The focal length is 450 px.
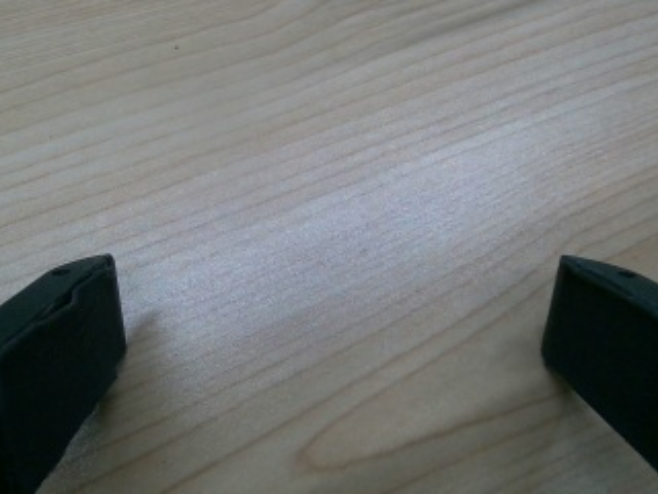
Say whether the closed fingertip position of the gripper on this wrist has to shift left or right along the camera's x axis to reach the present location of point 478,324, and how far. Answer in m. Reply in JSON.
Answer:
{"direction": "right", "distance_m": 0.034}

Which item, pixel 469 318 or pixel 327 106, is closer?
pixel 469 318

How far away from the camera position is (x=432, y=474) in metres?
0.090

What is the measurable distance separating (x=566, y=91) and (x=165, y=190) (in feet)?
0.396

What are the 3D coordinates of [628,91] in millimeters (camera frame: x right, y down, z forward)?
(89, -47, 142)

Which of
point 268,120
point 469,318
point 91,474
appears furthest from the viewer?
point 268,120

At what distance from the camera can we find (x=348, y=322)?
4.02 inches

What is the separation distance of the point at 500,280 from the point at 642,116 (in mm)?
73

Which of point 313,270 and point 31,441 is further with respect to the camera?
point 313,270

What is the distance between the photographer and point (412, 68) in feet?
0.458

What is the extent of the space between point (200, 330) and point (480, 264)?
0.223ft

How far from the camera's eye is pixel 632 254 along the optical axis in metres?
0.116

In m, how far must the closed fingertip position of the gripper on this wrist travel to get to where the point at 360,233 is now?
0.014

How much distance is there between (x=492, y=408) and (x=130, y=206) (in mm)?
97

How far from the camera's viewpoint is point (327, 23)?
0.480ft

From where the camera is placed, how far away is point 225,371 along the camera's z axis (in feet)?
0.311

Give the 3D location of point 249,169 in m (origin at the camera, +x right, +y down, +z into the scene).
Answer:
(-0.021, -0.021, 0.118)

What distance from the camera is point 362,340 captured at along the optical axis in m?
0.101

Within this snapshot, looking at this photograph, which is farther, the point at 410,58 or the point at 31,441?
the point at 410,58

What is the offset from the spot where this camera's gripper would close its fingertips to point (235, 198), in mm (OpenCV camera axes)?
(-23, -20, 0)

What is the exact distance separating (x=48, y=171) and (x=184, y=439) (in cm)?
7.9

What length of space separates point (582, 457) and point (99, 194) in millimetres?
125

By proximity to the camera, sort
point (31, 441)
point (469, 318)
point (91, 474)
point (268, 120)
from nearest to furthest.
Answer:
point (31, 441), point (91, 474), point (469, 318), point (268, 120)

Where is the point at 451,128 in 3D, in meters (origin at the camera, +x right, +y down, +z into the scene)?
(0.034, -0.034, 0.130)

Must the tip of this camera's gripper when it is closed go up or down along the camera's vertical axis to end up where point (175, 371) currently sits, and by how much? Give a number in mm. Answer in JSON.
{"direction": "down", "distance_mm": 19}

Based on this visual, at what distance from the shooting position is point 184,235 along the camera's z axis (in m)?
0.108

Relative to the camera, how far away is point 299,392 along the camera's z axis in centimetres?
9.4
